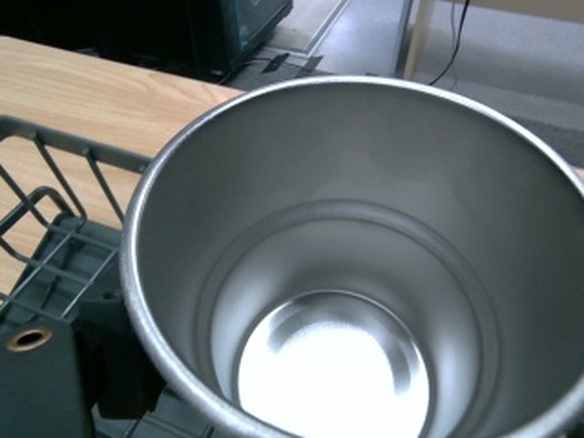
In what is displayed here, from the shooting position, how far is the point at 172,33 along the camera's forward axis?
4.279ft

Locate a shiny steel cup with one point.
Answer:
(365, 229)

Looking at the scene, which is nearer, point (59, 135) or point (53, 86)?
point (59, 135)

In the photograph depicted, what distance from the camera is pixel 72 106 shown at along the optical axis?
1.167 feet

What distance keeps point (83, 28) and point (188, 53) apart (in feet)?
1.047

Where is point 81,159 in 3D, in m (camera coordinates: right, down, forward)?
(-0.160, -0.045, 0.310)

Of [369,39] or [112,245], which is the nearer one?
[112,245]

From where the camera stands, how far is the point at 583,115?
137.7cm

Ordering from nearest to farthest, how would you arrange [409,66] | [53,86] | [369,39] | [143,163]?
[143,163] → [53,86] → [409,66] → [369,39]

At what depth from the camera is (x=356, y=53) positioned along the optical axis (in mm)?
1659

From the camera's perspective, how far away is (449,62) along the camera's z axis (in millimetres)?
1600

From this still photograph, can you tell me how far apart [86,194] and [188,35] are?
1.174 metres

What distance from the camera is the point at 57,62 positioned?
0.402 metres

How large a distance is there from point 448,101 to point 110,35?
1.452 metres

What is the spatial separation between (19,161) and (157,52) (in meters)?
1.217

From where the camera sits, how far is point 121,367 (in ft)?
0.238

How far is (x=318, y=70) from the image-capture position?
1.580 metres

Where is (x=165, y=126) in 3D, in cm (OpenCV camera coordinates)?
(-10.5, -7.7, 33.7)
